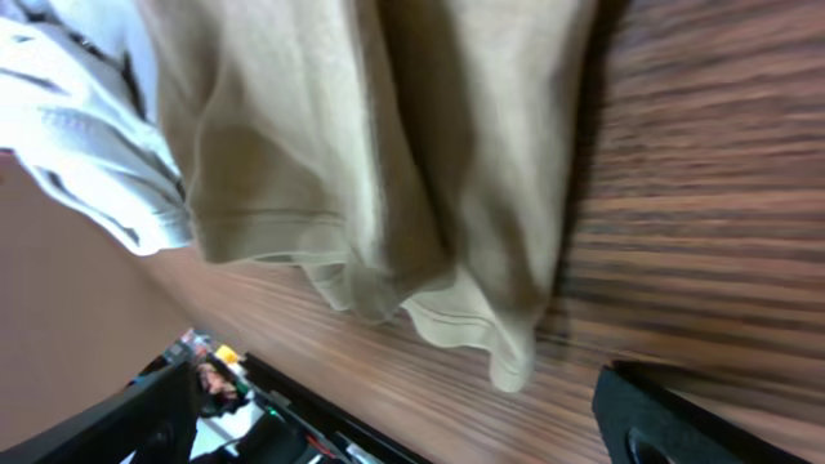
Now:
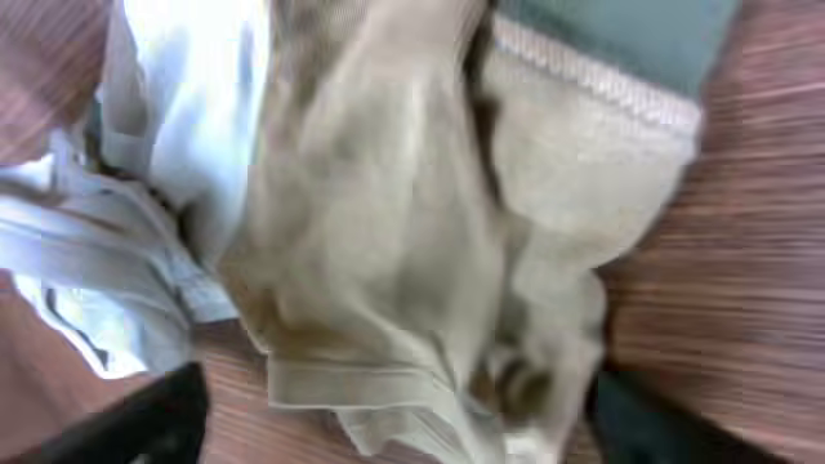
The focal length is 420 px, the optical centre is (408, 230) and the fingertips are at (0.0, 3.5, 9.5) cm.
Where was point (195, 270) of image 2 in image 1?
[144, 126]
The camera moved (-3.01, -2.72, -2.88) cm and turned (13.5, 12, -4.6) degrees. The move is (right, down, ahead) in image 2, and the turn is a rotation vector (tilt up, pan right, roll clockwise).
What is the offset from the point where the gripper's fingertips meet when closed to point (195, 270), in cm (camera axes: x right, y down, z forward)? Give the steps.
Same point in image 1: (144, 126)
Lens distortion: small
Without the rotation = (144, 126) rotated by (-13.5, -12, 4.6) degrees = (22, 191)
Parallax in x = 22 − 195 = -173 px
Pixels from centre = 22 − 408 = -386 px
Depth = (focal length × move right − pixels from centre × move ahead) / parallax = (420 × (-3.01) − (-386) × (-2.88)) / (-173) = (-1264.2 − 1111.68) / (-173) = -2375.88 / (-173) = 13.7 cm
Right of the camera = (x − centre x) × depth / focal length = (195 − 408) × 13.7 / 420 = -6.9 cm
Down from the camera = (y − centre y) × depth / focal length = (270 − 230) × 13.7 / 420 = 1.3 cm
From the fingertips = (right, down, depth) − fingertips = (-6.9, 1.3, 13.7) − (0.0, 3.5, 9.5) = (-6.9, -2.2, 4.2) cm
If I closed now, would that point be between the fingertips? no
